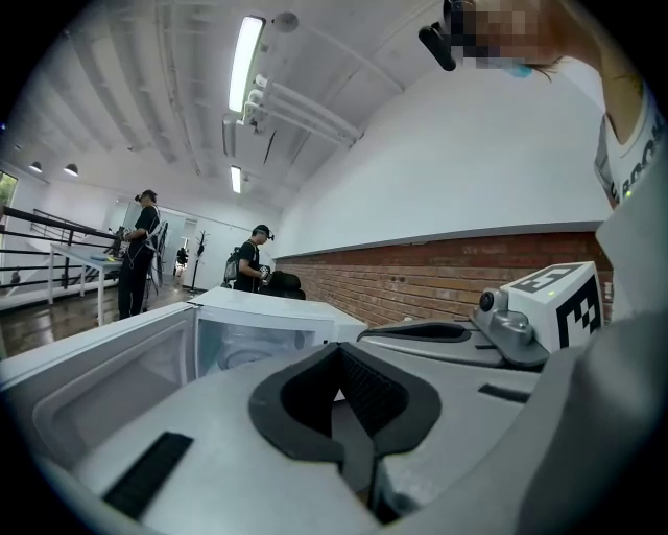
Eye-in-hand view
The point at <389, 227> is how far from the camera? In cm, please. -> 95.0
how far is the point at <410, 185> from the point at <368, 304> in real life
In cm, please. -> 86.0
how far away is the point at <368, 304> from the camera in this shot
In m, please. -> 1.140
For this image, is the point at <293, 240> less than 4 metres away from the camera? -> Yes.
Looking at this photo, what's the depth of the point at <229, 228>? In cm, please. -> 391.8
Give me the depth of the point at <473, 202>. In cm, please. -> 53.4
